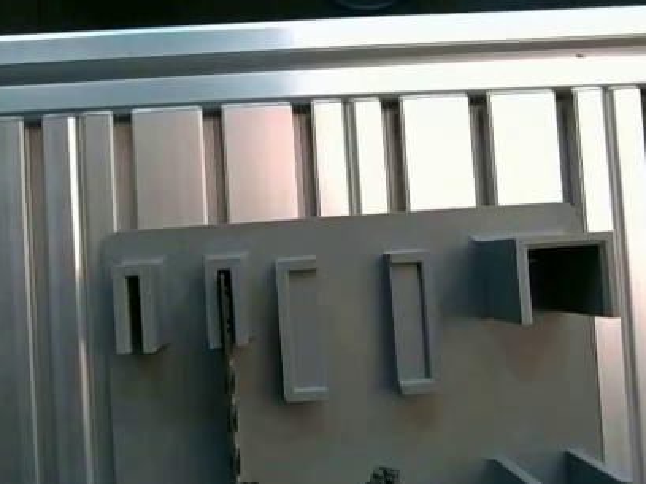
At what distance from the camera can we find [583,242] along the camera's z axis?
0.808ft

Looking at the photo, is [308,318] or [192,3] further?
[192,3]

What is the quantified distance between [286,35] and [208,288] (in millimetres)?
117

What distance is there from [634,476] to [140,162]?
25.8cm

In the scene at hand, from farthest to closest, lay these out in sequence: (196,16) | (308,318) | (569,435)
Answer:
(196,16) > (569,435) > (308,318)

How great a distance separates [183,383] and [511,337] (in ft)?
0.467

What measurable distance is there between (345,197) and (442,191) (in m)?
0.043

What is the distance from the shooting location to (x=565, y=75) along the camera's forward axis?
0.293 meters

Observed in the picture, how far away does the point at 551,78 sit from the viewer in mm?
292

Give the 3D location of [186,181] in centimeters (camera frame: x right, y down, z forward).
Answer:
(-6.0, -2.6, 27.0)

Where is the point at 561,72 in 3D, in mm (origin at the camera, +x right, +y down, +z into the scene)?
(106, -76, 292)

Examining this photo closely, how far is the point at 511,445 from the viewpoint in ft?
0.913

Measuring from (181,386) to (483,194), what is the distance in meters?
0.157

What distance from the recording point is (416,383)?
0.261 meters

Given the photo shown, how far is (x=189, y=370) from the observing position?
0.862 ft

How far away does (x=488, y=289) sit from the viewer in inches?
10.67

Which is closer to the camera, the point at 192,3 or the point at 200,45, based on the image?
the point at 200,45

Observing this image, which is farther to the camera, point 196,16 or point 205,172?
point 196,16

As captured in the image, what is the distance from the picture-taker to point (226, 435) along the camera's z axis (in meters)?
0.264

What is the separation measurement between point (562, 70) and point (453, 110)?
54mm

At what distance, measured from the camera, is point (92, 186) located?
26.6 cm

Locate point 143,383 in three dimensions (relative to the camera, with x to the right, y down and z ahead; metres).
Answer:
(-0.076, 0.060, 0.261)

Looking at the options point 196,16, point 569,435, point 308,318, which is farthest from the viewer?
point 196,16
